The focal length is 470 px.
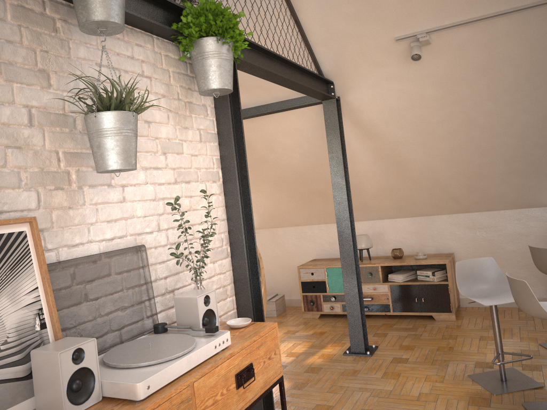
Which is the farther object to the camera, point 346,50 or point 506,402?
point 346,50

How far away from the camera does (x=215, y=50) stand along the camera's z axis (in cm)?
229

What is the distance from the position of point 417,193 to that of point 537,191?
120 centimetres

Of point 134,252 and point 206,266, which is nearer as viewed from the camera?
point 134,252

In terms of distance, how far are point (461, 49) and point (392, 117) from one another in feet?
3.03

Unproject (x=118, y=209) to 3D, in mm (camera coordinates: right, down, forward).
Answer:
(-636, 99, 1939)

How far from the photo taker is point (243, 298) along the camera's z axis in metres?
2.62

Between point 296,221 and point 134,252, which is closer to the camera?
point 134,252

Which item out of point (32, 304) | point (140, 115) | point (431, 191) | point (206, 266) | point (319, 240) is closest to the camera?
point (32, 304)

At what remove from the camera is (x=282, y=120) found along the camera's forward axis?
486 centimetres

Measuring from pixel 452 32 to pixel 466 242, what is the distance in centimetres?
269

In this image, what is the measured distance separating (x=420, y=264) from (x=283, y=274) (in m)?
2.05

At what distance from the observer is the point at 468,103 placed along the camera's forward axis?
422 cm

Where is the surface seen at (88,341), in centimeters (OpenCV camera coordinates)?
(-55, 46, 140)

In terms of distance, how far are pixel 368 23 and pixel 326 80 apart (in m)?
0.63

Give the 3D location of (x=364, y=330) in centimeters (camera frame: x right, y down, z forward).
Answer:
(85, 135, 441)

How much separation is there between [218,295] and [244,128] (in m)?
2.84

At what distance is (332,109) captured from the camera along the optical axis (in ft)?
14.3

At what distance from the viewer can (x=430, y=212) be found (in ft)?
18.3

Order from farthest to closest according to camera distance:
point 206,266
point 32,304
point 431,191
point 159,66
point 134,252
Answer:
point 431,191 > point 206,266 > point 159,66 > point 134,252 > point 32,304

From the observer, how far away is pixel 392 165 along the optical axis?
507 cm

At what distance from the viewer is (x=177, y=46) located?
7.94 feet

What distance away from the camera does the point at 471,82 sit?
13.3ft
